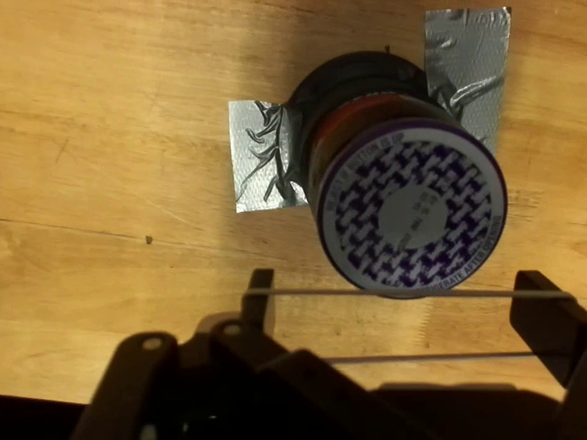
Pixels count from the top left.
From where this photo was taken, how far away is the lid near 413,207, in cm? 16 cm
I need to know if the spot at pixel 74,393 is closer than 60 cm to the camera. yes
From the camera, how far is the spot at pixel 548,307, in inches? 5 in
